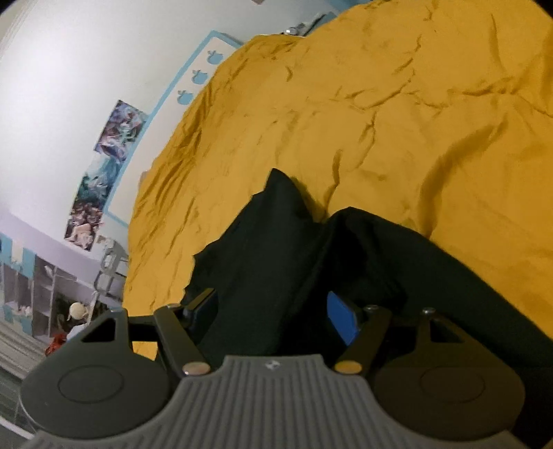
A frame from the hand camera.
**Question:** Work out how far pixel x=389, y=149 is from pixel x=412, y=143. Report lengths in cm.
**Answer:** 2.6 cm

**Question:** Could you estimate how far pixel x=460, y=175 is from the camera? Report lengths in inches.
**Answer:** 5.6 in

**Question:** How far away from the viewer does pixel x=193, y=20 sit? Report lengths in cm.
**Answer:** 127.7 cm

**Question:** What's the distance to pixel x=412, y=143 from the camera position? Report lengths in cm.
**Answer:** 18.3 cm

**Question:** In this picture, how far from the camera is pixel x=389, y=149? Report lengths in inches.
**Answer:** 8.1 in

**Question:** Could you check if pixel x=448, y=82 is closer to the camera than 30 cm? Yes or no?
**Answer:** yes

